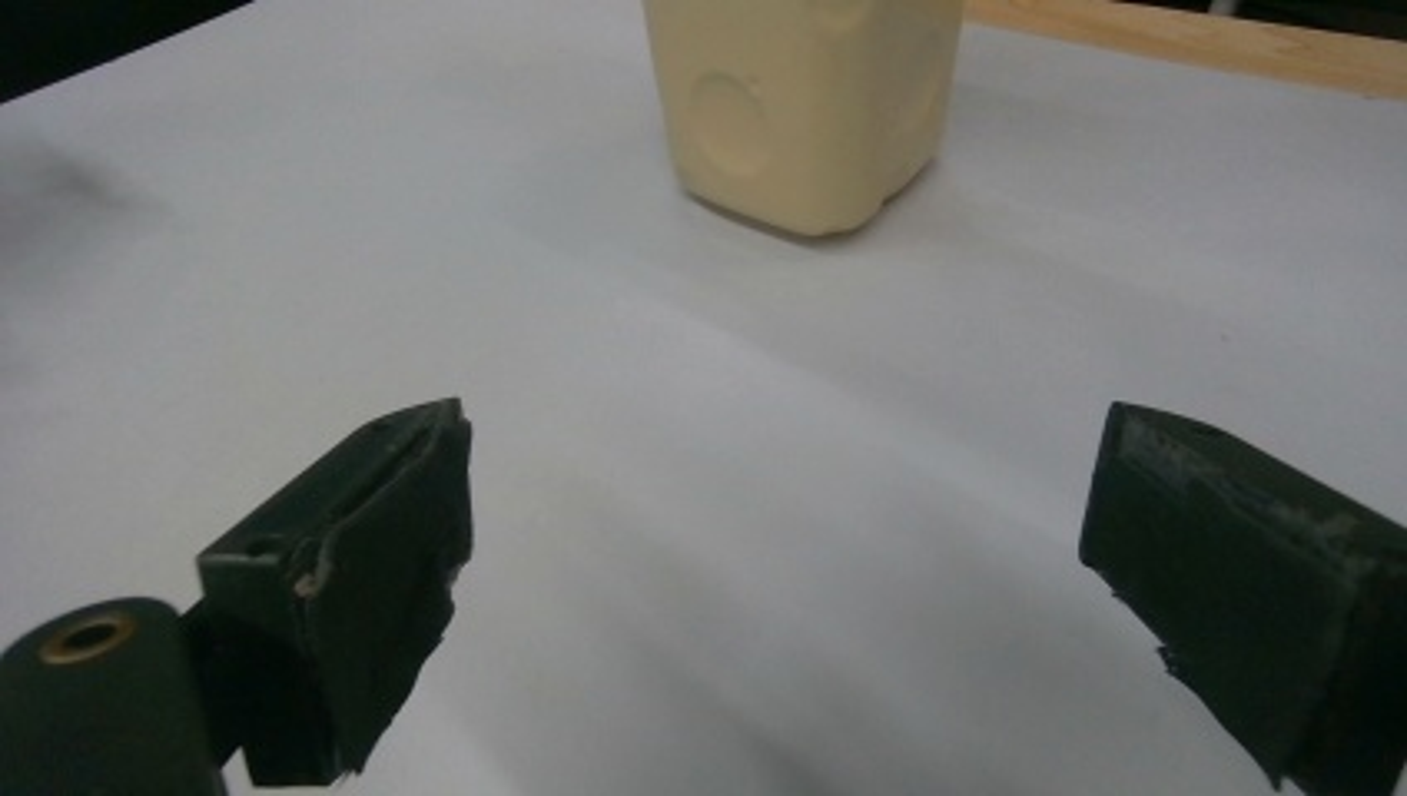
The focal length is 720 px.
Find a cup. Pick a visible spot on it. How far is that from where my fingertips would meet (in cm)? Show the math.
Where the fingertips would meet: at (758, 452), depth ≈ 11.2 cm
Cup: at (804, 101), depth ≈ 20.4 cm
Forward = object depth - fingertip depth = 20.4 - 11.2 = 9.2 cm
Right of the fingertips ≈ 2.1 cm
Down from the fingertips ≈ -9.3 cm
Straight-line distance = sqrt(forward^2 + right^2 + down^2) = sqrt(9.2^2 + 2.1^2 + (-9.3)^2) = 13.2 cm
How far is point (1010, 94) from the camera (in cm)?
29.5
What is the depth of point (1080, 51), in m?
0.311
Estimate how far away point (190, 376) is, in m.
0.245
